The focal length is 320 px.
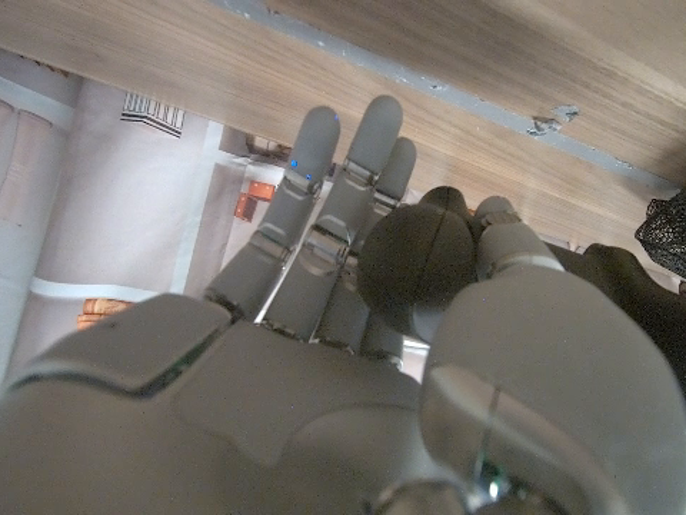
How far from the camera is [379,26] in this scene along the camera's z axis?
0.18 m

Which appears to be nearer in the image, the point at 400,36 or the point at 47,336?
the point at 400,36

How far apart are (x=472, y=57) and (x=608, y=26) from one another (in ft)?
0.20

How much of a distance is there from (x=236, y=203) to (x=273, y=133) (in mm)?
118

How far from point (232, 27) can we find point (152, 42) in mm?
97

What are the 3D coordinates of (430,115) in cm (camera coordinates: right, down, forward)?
(7.1, -10.5, 25.2)

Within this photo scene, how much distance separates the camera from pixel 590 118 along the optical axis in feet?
0.64

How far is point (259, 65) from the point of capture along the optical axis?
0.26 m

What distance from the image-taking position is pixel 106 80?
391 millimetres

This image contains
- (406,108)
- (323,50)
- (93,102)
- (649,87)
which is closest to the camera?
(649,87)

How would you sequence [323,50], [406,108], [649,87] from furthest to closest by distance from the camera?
[406,108] → [323,50] → [649,87]

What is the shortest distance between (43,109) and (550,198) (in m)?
0.63

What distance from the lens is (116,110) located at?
1.378 feet

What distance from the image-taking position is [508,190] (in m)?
0.38

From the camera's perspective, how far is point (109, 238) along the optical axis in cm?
44.9

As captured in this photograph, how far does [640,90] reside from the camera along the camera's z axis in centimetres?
16.0

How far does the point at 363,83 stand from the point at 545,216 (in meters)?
0.34

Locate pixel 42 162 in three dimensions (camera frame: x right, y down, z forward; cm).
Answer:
(-38.0, -11.1, 44.3)

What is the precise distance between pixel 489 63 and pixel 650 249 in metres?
0.21

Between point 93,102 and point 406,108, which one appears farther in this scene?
point 93,102

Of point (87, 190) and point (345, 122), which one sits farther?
point (87, 190)

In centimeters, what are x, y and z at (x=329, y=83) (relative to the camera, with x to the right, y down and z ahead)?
(-0.9, -12.3, 25.1)

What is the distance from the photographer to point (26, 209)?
0.44 metres
